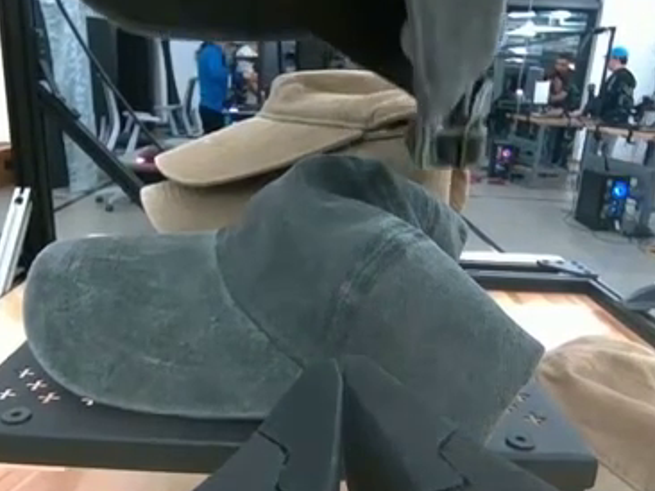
In order to align with the tan hat at 609,379, should the arm translate left or right?
right

In the approach direction, what's the distance between the fingertips and the tan hat at 609,379?
roughly 25.3 cm

Tell me how much farther the gripper must advance to line up with the grey hat at 183,321.
roughly 9.9 cm

Which way must you shift to be aligned with the grey hat at 183,321: left or right?
left

